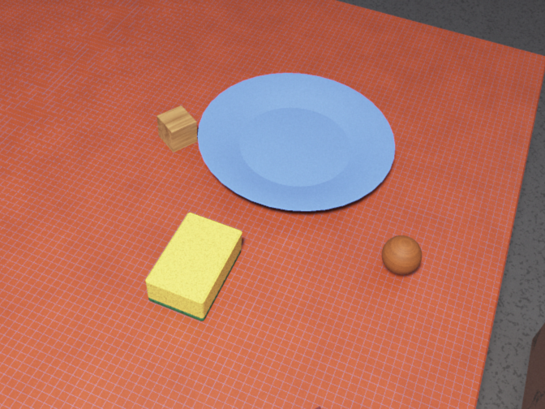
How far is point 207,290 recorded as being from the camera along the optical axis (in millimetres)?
636

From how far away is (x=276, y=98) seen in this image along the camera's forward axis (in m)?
0.874

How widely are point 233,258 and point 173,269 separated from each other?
7.2 cm

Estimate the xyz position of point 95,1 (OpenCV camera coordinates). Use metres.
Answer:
(-0.281, -0.322, 1.013)

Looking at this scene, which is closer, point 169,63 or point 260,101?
point 260,101

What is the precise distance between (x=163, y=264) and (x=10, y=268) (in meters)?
0.172

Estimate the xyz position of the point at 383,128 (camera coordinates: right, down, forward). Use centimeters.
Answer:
(14.3, -9.8, 83.3)

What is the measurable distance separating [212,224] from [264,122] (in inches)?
8.32

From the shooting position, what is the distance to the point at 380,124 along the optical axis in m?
0.838

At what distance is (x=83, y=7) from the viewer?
1.000 m

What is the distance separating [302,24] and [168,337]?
57.0cm

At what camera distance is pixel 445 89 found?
3.026 feet

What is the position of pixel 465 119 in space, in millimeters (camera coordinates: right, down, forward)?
(262, -115, 883)

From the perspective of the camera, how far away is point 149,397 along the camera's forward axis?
0.600 meters

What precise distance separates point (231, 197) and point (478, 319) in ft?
1.006

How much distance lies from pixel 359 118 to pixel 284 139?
0.350 feet

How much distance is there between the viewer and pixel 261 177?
0.784m

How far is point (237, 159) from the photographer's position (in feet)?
2.618

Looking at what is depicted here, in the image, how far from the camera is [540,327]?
1.517 m
